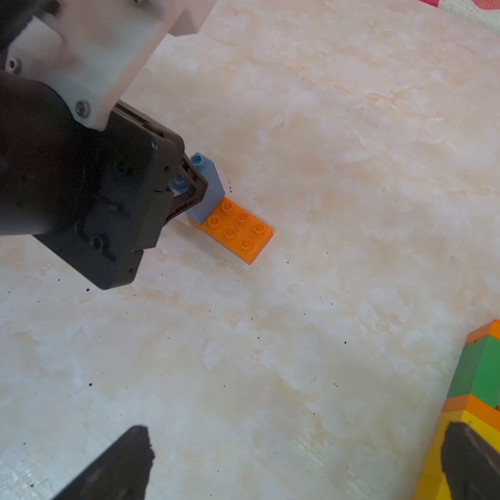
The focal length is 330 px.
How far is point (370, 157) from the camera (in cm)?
31.0
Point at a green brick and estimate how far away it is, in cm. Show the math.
Position in the image: (477, 375)
Edges: (473, 395), (490, 336)
Size in the image = sqrt((490 - 473)^2 + (395 - 336)^2) = 61 px
Actual size: about 3.8 cm
Distance = focal length * actual size / size in the image = 330 * 3.8 / 61 = 20.6 cm
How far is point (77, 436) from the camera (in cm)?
20.3
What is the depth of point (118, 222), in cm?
13.0
